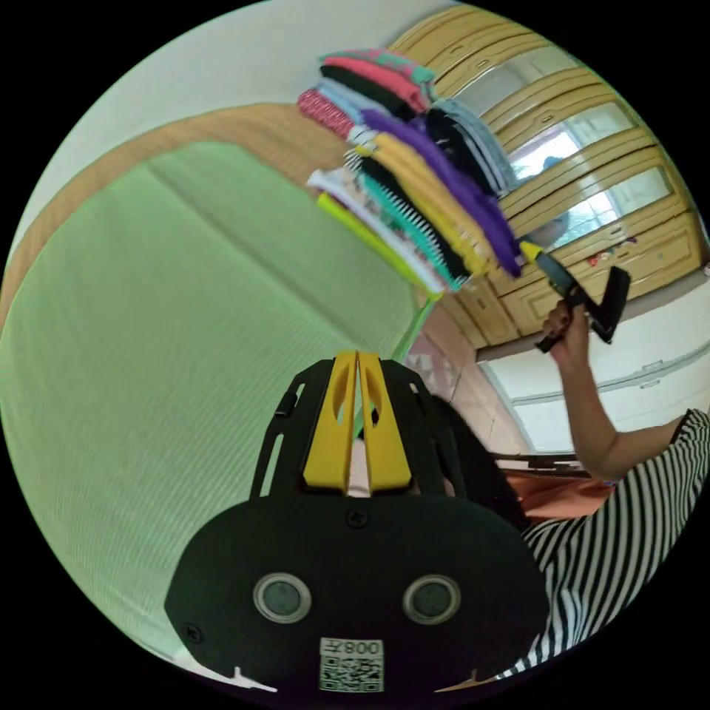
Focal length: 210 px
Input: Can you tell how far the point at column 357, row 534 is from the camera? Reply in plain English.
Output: The distance from the camera to the point at column 357, row 534 is 0.04 m.
